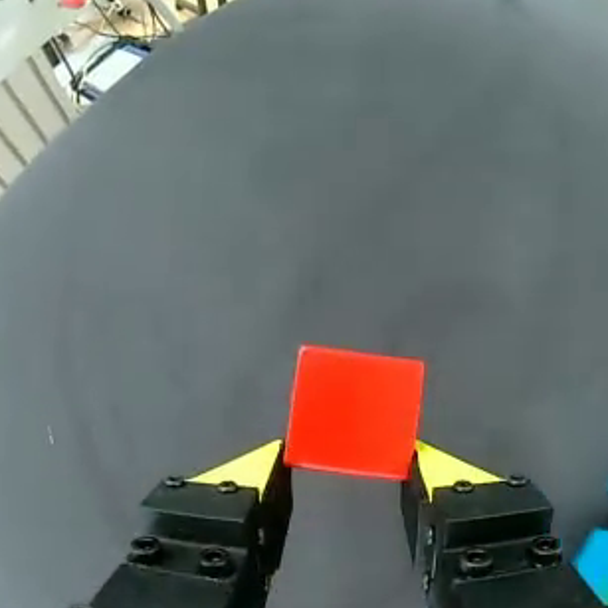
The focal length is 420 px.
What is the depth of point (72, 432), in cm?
13.1
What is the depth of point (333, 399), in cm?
9.1
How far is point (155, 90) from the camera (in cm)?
18.9
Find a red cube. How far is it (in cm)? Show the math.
Pixel: (355, 399)
Opposite edges: (293, 404), (416, 422)
Size in the image = sqrt((416 - 293)**2 + (422 - 404)**2) = 124 px
Actual size ~ 2.8 cm
Depth = focal length * actual size / size in the image = 420 * 2.8 / 124 = 9.5 cm
